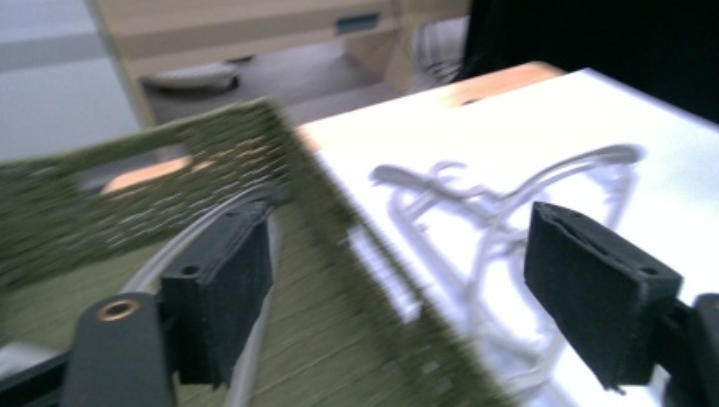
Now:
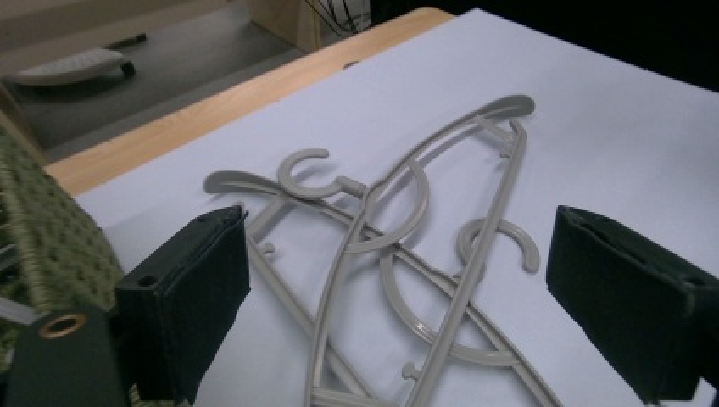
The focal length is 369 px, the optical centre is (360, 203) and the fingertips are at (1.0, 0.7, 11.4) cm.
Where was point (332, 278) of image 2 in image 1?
[480, 257]
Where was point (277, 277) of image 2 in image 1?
[432, 250]
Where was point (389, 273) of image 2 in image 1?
[520, 261]
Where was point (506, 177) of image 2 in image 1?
[618, 207]
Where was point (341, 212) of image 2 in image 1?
[479, 210]
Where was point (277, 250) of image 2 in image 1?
[428, 230]
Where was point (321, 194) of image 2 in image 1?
[464, 194]
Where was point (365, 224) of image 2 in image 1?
[500, 222]
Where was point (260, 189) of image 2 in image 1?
[411, 183]
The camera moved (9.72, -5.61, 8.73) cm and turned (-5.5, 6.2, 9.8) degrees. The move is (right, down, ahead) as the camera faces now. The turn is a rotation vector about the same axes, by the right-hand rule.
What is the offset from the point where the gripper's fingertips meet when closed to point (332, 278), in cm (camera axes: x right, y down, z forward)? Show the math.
Match in image 1: (480, 257)
Lens distortion: small
Corrected for the turn = (480, 257) rotated by (5.5, -6.2, -9.8) degrees = (441, 203)
Disparity in x = 441 − 332 = 109 px
Pixels from centre = 441 − 360 = 81 px
Depth = (focal length × move right − pixels from centre × move ahead) ÷ disparity = (369 × 9.72 − 81 × 8.73) ÷ 109 = (3586.68 − 707.13) ÷ 109 = 2879.55 ÷ 109 = 26.4 cm
Right of the camera = (x − centre x) × depth ÷ focal length = (332 − 360) × 26.4 ÷ 369 = -2.0 cm
Down from the camera = (y − centre y) × depth ÷ focal length = (278 − 203) × 26.4 ÷ 369 = 5.4 cm
Offset = (right, down, depth) − fingertips = (-2.0, 5.4, 26.4) − (1.0, 0.7, 11.4) = (-3.0, 4.7, 15.0) cm
Between the fingers? no
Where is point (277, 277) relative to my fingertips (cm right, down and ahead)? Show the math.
Match in image 1: (432, 250)
Lens distortion: small
Corrected for the turn = (432, 250) rotated by (5.5, -6.2, -9.8) degrees = (395, 205)
Disparity in x = 395 − 277 = 118 px
Pixels from centre = 395 − 360 = 35 px
Depth = (focal length × move right − pixels from centre × move ahead) ÷ disparity = (369 × 9.72 − 35 × 8.73) ÷ 118 = (3586.68 − 305.55) ÷ 118 = 3281.13 ÷ 118 = 27.8 cm
Right of the camera = (x − centre x) × depth ÷ focal length = (277 − 360) × 27.8 ÷ 369 = -6.3 cm
Down from the camera = (y − centre y) × depth ÷ focal length = (277 − 203) × 27.8 ÷ 369 = 5.6 cm
Offset = (right, down, depth) − fingertips = (-6.3, 5.6, 27.8) − (1.0, 0.7, 11.4) = (-7.3, 4.9, 16.4) cm
Between the fingers? no
